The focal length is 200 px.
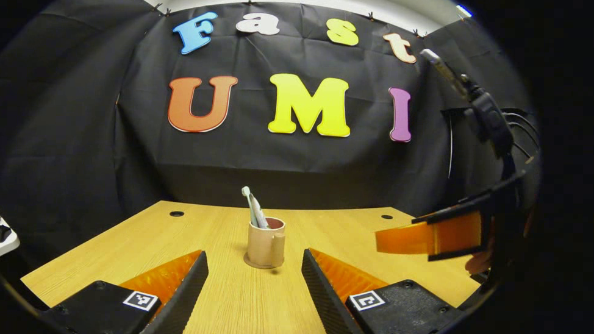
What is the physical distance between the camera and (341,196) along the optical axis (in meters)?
0.802

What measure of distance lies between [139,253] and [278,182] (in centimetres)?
54.0

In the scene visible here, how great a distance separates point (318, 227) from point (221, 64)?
79.9cm

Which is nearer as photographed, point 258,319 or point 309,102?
point 258,319

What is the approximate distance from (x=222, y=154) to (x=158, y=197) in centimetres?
33.6

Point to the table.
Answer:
(236,322)

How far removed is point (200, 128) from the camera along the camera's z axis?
0.646 metres

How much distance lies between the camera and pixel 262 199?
0.722 m

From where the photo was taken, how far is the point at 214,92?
0.662m

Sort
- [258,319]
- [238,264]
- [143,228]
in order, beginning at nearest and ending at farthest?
[258,319] → [238,264] → [143,228]

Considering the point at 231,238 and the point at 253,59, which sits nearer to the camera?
the point at 231,238

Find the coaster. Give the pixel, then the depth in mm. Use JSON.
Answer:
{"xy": [261, 264], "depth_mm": 333}

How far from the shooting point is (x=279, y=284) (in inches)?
10.92

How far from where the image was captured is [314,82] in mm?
756

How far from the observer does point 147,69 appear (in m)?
0.537

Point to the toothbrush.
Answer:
(247, 195)

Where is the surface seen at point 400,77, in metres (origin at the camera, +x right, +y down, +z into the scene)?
(0.568, -0.519, 0.812)

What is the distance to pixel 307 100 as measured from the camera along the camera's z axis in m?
0.749

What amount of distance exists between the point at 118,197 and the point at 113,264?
1.550 ft

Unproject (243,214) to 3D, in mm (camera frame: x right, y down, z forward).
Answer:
(-180, 184, 626)
